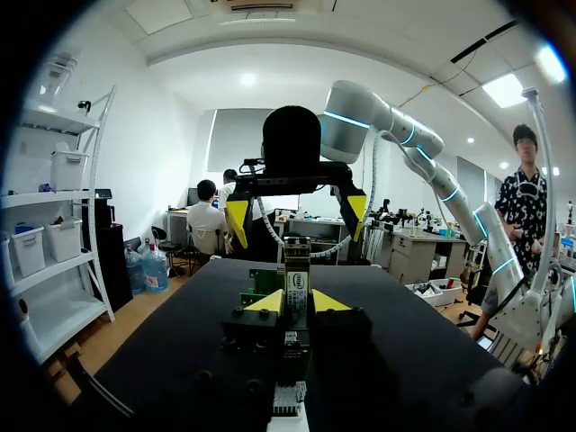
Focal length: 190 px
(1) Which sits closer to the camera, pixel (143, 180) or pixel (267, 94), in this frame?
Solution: Pixel (143, 180).
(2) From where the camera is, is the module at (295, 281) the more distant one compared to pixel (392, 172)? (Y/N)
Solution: N.
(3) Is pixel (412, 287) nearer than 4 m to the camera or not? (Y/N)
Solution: Y.
